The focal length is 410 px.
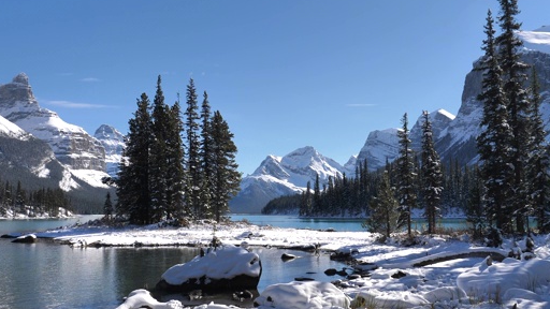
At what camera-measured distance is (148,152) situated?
54.6m

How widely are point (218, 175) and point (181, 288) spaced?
43052 mm

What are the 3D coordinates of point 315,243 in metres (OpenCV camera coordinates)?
(3.73, 8.19, 37.37)

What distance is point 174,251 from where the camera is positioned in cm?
3227

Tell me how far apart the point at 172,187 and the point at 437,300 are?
4416 cm

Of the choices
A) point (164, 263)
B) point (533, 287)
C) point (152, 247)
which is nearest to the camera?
point (533, 287)

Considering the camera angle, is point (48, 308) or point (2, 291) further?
point (2, 291)

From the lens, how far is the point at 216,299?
16.0 metres

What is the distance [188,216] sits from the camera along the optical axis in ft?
186

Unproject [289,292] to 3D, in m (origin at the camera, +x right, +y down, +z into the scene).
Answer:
(0.47, 4.48, 13.16)

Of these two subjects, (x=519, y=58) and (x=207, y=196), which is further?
(x=207, y=196)

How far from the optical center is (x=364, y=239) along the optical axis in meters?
39.6

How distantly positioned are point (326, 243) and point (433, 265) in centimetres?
1751

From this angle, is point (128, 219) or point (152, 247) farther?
point (128, 219)

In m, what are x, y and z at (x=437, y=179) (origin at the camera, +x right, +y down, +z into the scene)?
(18.17, 2.82, 44.56)

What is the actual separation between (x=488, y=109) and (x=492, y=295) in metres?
22.2

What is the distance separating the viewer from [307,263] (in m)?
26.4

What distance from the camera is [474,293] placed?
1248cm

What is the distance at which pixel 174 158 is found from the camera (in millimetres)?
52593

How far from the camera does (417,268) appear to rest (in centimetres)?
1975

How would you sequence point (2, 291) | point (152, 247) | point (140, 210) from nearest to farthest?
point (2, 291)
point (152, 247)
point (140, 210)

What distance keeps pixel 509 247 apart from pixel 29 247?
37085mm

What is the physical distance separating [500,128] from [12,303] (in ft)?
100
